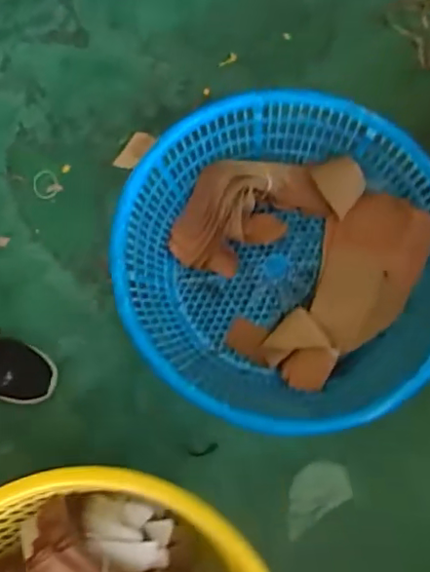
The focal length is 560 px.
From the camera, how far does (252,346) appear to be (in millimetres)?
956

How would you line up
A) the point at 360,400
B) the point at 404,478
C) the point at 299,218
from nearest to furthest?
the point at 360,400 → the point at 404,478 → the point at 299,218

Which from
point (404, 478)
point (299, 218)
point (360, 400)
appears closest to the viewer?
point (360, 400)

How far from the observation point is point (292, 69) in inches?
44.24

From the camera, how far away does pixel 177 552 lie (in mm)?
733

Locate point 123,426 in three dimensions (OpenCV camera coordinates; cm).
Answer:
(-15.2, 23.2, 92.6)

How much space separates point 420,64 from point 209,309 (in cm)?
64.0

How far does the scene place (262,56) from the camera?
3.700 ft

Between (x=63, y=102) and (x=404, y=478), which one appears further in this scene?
(x=63, y=102)

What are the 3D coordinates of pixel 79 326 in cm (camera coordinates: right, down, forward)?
(-23.1, 7.0, 94.2)

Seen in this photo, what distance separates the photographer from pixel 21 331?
94.1 cm

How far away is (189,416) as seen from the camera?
919 mm

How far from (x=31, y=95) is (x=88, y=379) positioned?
556mm

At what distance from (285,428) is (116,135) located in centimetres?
60.9

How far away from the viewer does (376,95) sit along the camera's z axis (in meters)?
1.108

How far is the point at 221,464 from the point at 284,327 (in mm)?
242

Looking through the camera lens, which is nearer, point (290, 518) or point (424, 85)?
point (290, 518)

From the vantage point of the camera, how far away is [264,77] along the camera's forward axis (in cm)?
112.7

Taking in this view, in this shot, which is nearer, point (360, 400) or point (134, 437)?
point (360, 400)

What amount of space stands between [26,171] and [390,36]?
763mm

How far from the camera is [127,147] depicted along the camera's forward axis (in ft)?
3.398

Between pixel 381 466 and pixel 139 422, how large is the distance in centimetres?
39.5

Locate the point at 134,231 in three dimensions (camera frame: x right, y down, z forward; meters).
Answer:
(-0.130, -0.087, 0.886)
